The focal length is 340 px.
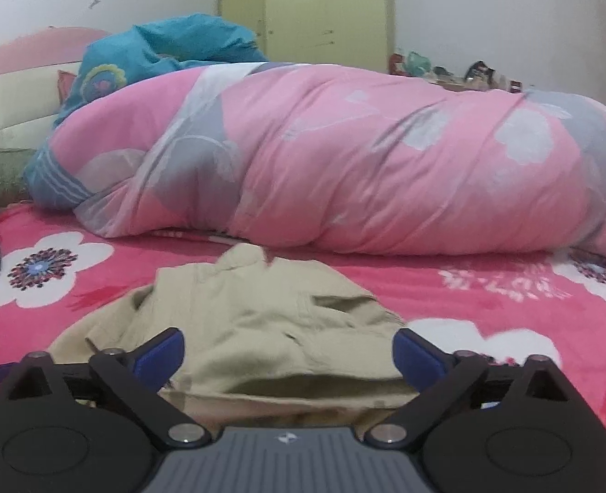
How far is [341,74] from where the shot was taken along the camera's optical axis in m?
0.489

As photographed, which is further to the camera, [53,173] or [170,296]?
[53,173]

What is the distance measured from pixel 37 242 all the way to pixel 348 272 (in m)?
0.575

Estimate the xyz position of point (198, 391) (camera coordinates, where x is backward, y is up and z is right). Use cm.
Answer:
(-15.3, -7.2, -5.1)

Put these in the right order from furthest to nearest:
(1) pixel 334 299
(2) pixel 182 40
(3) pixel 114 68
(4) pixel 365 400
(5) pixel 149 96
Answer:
1. (2) pixel 182 40
2. (3) pixel 114 68
3. (5) pixel 149 96
4. (1) pixel 334 299
5. (4) pixel 365 400

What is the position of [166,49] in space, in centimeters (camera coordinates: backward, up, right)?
(-69.4, 48.6, -32.9)

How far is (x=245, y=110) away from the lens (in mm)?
422

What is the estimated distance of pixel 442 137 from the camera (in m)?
0.403

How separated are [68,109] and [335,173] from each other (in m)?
0.690

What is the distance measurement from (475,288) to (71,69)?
145.1 cm

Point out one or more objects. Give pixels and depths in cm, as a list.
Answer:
- crumpled teal blanket (171,54): 70.9 cm
- pale green wardrobe (303,13): 166.6 cm

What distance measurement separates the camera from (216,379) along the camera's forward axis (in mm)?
161

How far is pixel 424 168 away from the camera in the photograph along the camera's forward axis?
15.63 inches

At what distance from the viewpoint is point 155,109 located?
0.450 meters

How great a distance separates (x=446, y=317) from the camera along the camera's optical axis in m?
0.349

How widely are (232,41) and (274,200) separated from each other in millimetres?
656

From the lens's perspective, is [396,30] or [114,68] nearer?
[114,68]

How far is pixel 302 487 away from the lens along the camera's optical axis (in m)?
0.044
